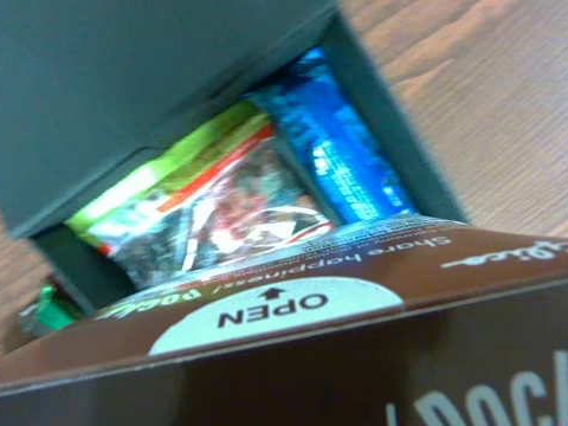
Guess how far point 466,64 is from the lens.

0.272 meters.

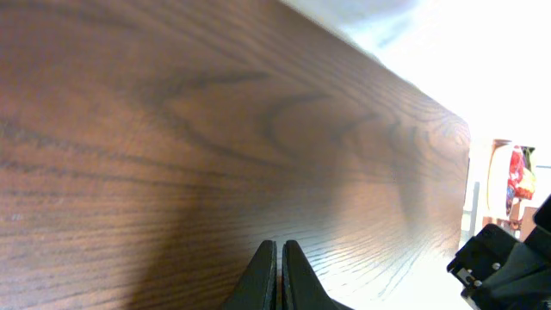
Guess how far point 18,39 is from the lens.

0.126 meters.

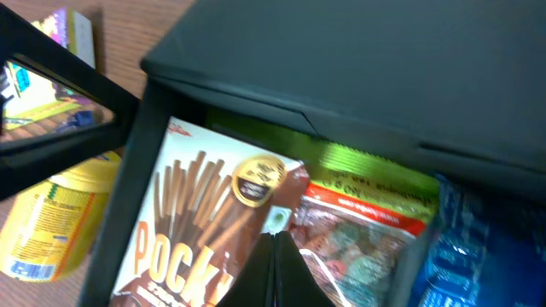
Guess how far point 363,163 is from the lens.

0.151 meters.

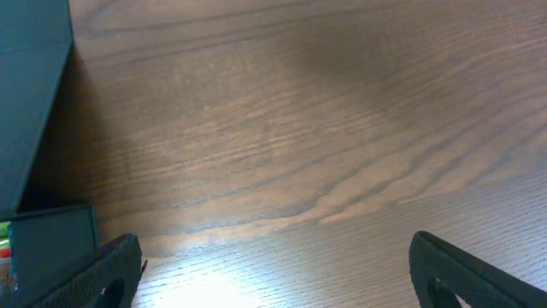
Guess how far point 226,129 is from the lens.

0.270 meters.

